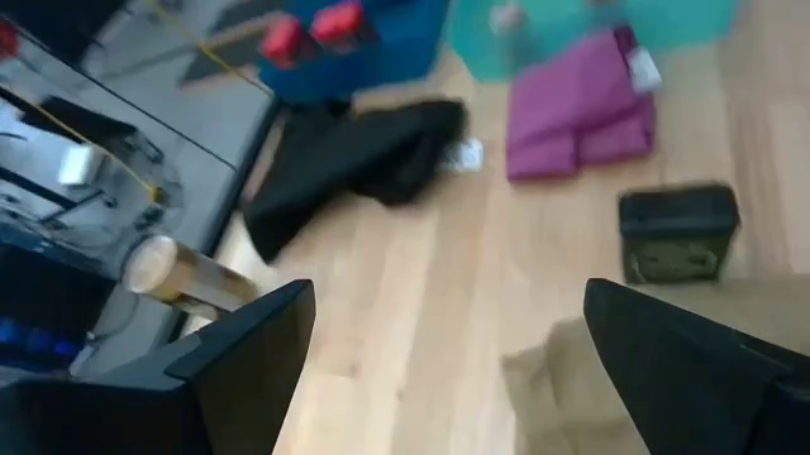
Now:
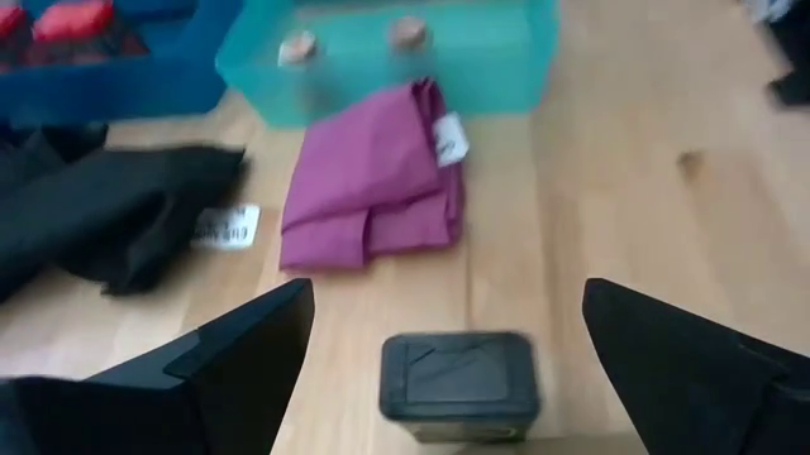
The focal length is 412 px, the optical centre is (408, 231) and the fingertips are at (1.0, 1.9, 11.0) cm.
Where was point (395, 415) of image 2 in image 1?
[632, 232]
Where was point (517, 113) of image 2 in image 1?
[703, 43]
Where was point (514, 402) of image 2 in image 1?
[718, 222]
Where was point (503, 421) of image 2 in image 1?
[706, 239]
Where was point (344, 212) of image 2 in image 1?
[557, 134]
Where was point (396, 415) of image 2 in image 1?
[633, 232]
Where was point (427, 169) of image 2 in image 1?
[628, 95]
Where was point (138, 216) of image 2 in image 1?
[404, 150]
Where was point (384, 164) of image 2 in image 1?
[593, 93]
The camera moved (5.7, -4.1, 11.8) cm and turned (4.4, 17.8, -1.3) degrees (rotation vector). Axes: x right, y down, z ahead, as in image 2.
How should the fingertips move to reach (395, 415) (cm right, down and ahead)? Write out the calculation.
Same point in image 1: (632, 232)
Lens distortion: small
Without the rotation = (632, 232) rotated by (-4.4, -17.8, 1.3) degrees = (486, 265)
Disparity in y = 265 − 415 = -150 px
Pixels from centre = 265 − 231 = 34 px
Depth = (focal length × move down − pixels from centre × move ahead) ÷ disparity = (412 × (-4.1) − 34 × 11.8) ÷ (-150) = (-1689.2 − 401.2) ÷ (-150) = -2090.4 ÷ (-150) = 13.9 cm
Right of the camera = (x − centre x) × depth ÷ focal length = (395 − 408) × 13.9 ÷ 412 = -0.4 cm
Down from the camera = (y − centre y) × depth ÷ focal length = (415 − 231) × 13.9 ÷ 412 = 6.2 cm
From the fingertips = (right, down, depth) − fingertips = (-0.4, 6.2, 13.9) − (1.0, 1.9, 11.0) = (-1.4, 4.3, 2.9) cm
Is that point where the fingertips would close? no
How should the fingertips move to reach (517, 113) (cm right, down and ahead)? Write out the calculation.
Same point in image 1: (703, 43)
Lens distortion: small, but the shift is too small to rely on once the turn is undone
Depth by eye ≈ 32.1 cm
Right of the camera = (x − centre x) × depth ÷ focal length = (517 − 408) × 32.1 ÷ 412 = 8.5 cm
Down from the camera = (y − centre y) × depth ÷ focal length = (113 − 231) × 32.1 ÷ 412 = -9.2 cm
From the fingertips = (right, down, depth) − fingertips = (8.5, -9.2, 32.1) − (1.0, 1.9, 11.0) = (7.5, -11.1, 21.1) cm
Is that point where the fingertips would close? no
